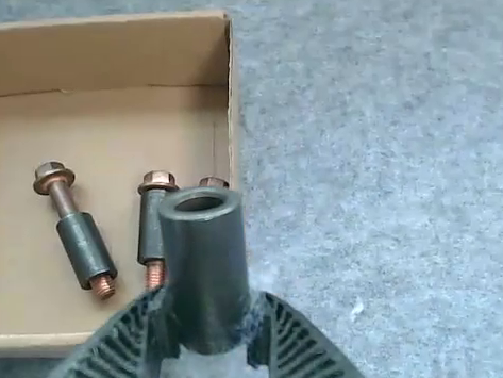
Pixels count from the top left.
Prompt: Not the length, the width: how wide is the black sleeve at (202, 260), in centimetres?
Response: That'd be about 1.8 cm.

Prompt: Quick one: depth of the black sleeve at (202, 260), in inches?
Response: That's 4.0 in.

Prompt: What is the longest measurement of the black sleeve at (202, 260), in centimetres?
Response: 3.9 cm or so.

